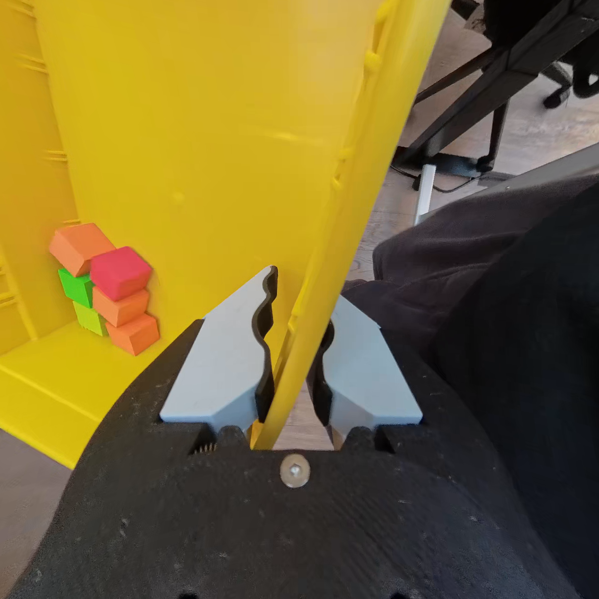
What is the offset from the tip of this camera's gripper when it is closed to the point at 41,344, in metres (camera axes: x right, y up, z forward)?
(-0.209, -0.051, 0.052)

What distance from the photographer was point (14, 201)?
0.532ft

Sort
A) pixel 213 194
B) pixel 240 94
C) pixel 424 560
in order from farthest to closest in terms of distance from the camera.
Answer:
pixel 213 194
pixel 240 94
pixel 424 560

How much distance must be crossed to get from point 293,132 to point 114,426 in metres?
0.137

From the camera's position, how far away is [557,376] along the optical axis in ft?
0.417

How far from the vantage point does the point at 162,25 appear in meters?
0.122

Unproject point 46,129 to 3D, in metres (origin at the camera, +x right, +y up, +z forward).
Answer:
(-0.162, 0.109, 0.161)

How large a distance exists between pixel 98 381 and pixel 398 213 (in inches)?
45.52

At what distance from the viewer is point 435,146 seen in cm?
88.8

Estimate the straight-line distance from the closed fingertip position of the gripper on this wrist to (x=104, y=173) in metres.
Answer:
0.153

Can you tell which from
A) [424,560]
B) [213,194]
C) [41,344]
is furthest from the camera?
[41,344]

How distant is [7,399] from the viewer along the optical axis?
6.70 inches

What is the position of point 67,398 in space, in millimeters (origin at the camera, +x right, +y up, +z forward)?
(-165, -71, 179)

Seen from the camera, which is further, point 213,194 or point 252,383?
point 213,194

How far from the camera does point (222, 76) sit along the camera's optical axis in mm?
124

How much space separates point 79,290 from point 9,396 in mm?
81

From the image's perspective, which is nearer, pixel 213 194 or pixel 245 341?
pixel 245 341

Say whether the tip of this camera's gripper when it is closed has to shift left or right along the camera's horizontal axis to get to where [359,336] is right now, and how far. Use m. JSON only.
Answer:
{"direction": "right", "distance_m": 0.021}

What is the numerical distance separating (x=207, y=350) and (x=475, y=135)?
1.443 m

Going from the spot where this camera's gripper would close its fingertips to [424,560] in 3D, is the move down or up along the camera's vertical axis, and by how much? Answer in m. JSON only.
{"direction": "down", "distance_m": 0.056}

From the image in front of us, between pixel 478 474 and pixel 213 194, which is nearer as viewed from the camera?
pixel 478 474

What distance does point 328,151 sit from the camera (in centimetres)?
12.4

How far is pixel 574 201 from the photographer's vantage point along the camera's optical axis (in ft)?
0.532

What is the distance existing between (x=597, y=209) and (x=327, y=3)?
0.176 m

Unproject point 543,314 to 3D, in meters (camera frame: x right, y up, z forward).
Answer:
(0.136, -0.008, 0.140)

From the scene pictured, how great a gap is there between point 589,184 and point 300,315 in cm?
25.1

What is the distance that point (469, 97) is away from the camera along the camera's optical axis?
65.8cm
